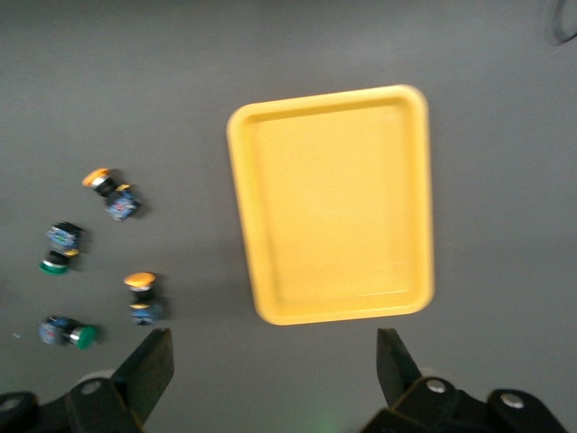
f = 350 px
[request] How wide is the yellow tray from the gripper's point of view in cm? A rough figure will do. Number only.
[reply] 27
